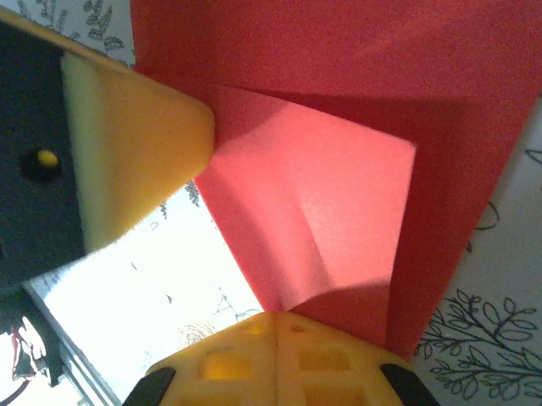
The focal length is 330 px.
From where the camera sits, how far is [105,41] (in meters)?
0.107

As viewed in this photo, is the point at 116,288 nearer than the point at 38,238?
No

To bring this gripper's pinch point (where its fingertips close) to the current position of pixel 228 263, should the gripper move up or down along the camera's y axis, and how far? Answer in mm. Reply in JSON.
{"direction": "up", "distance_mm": 17}

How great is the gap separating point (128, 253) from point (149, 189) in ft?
0.279

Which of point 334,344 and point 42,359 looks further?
point 42,359

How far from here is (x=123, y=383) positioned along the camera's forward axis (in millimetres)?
197

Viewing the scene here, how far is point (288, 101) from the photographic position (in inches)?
2.73

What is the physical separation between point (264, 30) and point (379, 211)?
4.4 cm

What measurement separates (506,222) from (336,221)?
30 millimetres

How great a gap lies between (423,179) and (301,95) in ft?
0.095

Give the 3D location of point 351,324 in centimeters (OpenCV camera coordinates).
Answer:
(1.8, 2.8, 7.5)

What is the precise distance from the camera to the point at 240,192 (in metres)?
0.085

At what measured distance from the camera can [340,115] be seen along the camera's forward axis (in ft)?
0.207

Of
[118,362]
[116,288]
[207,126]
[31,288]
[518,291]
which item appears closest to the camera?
[518,291]

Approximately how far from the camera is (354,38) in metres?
0.058

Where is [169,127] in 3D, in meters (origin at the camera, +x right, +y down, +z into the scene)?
(-0.022, -0.016, 0.069)

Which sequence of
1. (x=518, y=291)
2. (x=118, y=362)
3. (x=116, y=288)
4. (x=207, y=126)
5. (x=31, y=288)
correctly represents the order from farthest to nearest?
1. (x=31, y=288)
2. (x=118, y=362)
3. (x=116, y=288)
4. (x=207, y=126)
5. (x=518, y=291)

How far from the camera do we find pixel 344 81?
61 millimetres

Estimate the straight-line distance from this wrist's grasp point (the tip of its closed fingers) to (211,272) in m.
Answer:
0.029

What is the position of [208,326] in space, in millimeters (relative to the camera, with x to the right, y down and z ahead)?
(-23, 45, 118)

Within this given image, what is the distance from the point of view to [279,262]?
0.276 feet

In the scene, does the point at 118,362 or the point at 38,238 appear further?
the point at 118,362

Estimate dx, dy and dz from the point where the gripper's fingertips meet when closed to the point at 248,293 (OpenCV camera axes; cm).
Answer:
(-0.9, -0.8, 0.6)

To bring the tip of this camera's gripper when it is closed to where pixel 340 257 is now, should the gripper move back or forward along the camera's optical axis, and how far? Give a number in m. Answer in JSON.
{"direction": "back", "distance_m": 0.022}

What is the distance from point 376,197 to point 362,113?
1.6 centimetres

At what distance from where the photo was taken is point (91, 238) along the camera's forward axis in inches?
2.41

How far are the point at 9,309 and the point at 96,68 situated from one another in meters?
0.338
